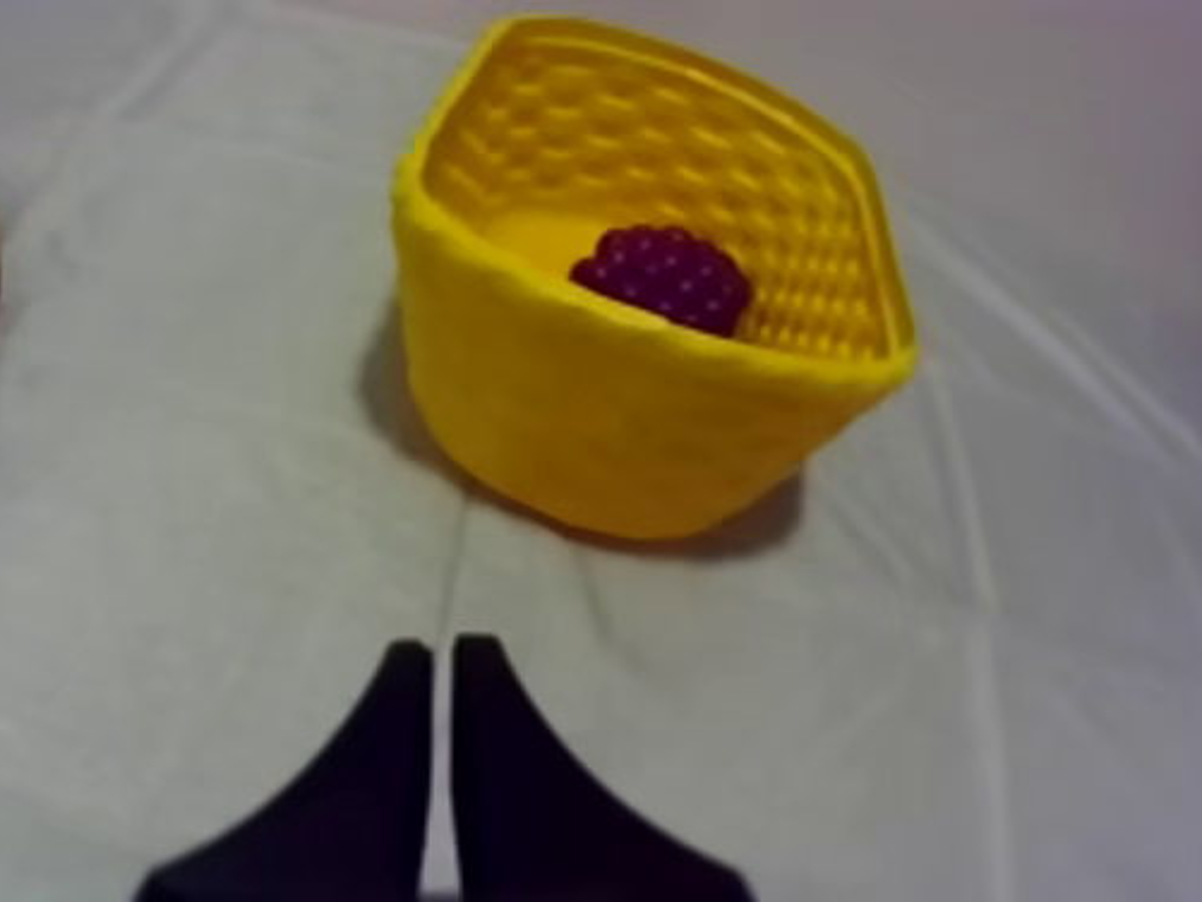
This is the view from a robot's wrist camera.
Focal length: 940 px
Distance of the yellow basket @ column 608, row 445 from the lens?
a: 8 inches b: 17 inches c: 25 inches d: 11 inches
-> d
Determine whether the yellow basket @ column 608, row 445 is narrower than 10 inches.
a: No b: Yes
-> b
